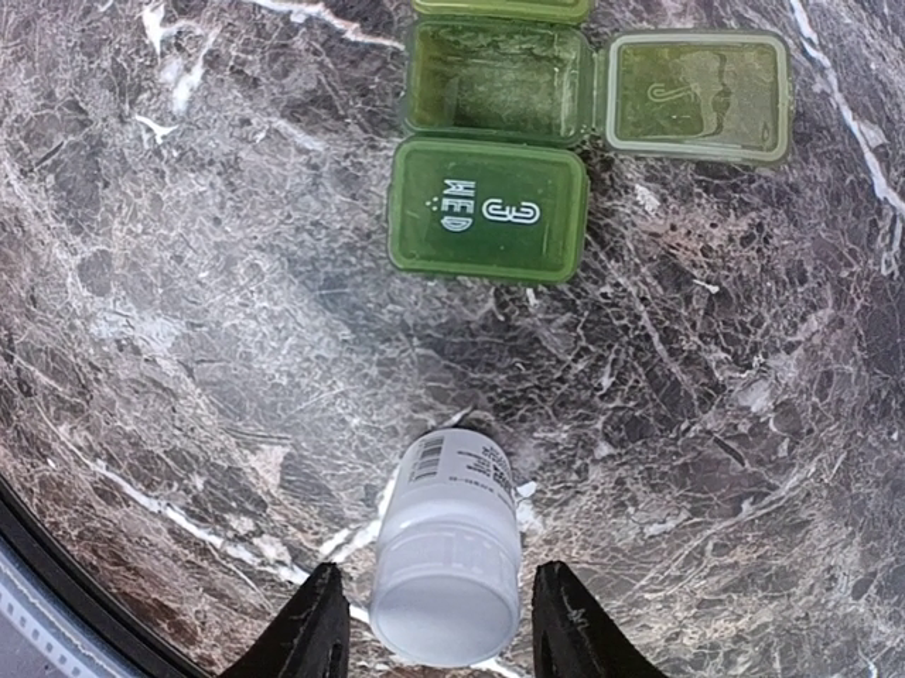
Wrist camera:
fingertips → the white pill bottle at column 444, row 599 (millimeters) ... 16
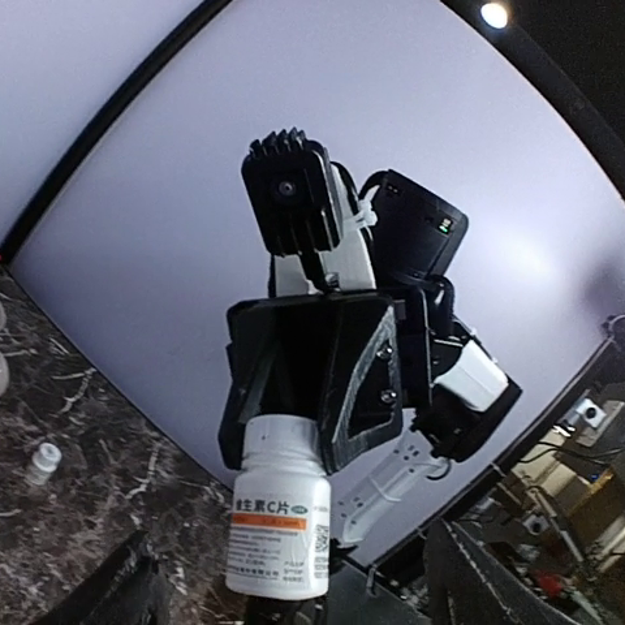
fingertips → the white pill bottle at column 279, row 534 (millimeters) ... 34
